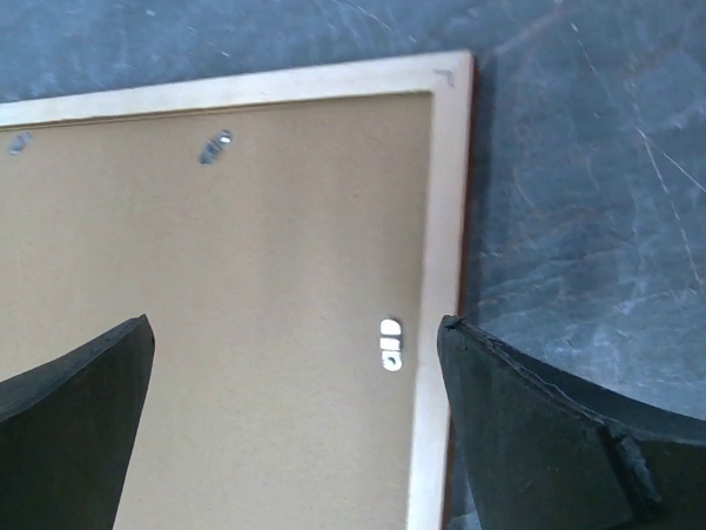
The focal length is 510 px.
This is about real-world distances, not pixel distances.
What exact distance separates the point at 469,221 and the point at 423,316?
0.047 meters

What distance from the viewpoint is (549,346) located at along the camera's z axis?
0.220 meters

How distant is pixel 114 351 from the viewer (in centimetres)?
11.2

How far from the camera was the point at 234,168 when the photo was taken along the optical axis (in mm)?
269

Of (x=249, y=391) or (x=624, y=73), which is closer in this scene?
(x=624, y=73)

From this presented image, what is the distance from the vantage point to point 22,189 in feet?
1.046

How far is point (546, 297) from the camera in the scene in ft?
0.722

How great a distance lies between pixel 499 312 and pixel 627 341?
1.90 inches

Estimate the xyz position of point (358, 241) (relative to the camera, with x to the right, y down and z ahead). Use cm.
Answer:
(0.2, -1.1, 24.7)

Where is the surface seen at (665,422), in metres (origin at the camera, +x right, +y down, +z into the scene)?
(0.046, 0.023, 0.080)

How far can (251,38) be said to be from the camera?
26.6 centimetres

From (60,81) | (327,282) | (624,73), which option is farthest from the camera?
(60,81)

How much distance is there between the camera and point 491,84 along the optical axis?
22.6 centimetres

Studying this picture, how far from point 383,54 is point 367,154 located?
47 millimetres

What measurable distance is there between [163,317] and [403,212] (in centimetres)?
15.3

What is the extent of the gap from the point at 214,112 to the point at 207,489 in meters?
0.211

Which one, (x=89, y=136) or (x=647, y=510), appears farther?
(x=89, y=136)

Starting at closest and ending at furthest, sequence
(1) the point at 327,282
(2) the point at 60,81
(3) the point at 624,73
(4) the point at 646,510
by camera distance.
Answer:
1. (4) the point at 646,510
2. (3) the point at 624,73
3. (1) the point at 327,282
4. (2) the point at 60,81

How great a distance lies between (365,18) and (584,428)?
0.723 ft

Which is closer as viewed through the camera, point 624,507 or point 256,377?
point 624,507

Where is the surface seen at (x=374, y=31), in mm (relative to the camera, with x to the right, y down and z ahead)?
(9, -111, 243)

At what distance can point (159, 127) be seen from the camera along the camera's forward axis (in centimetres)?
28.6

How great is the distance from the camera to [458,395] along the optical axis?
135mm
